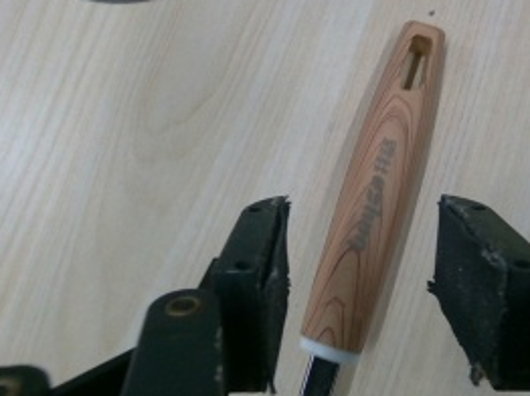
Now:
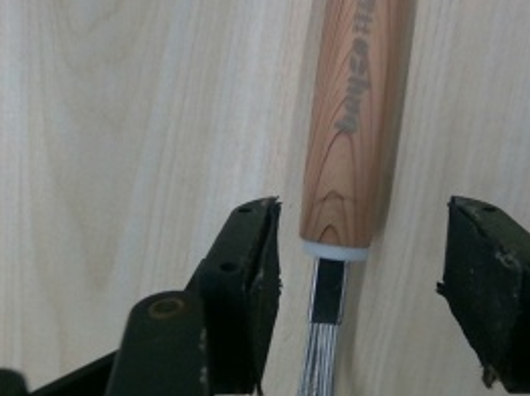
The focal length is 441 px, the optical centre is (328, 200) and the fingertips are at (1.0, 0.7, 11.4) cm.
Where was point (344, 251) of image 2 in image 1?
[338, 352]
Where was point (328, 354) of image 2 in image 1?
out of view
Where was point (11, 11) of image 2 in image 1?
[103, 106]
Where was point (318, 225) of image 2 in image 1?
[319, 325]
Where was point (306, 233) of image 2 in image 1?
[307, 330]
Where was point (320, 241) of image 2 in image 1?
[318, 340]
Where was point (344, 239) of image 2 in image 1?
[340, 341]
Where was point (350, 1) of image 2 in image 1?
[375, 146]
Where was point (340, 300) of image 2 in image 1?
out of view
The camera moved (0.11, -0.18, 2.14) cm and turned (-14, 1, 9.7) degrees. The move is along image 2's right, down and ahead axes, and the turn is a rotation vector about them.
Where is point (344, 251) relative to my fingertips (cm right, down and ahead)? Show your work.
Match in image 1: (338, 352)
Lens distortion: small, but the shift is too small to rely on once the turn is undone
Depth by eye ≈ 12.6 cm
Right of the camera = (x − centre x) × depth / focal length = (344 − 328) × 12.6 / 441 = 0.5 cm
Down from the camera = (y − centre y) × depth / focal length = (251 − 200) × 12.6 / 441 = 1.5 cm
Offset = (right, down, depth) − fingertips = (0.5, 1.5, 12.6) − (1.0, 0.7, 11.4) = (-0.5, 0.8, 1.2) cm
Between the fingers? maybe
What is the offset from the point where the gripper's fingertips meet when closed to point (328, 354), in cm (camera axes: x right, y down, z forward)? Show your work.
Match in image 1: out of view, so can't triangulate
Depth by eye ≈ 13.9 cm
Right of the camera = (x − centre x) × depth / focal length = (328 − 328) × 13.9 / 441 = 0.0 cm
Down from the camera = (y − centre y) × depth / focal length = (354 − 200) × 13.9 / 441 = 4.9 cm
Offset = (right, down, depth) − fingertips = (0.0, 4.9, 13.9) − (1.0, 0.7, 11.4) = (-1.0, 4.2, 2.5) cm
Between the fingers? no
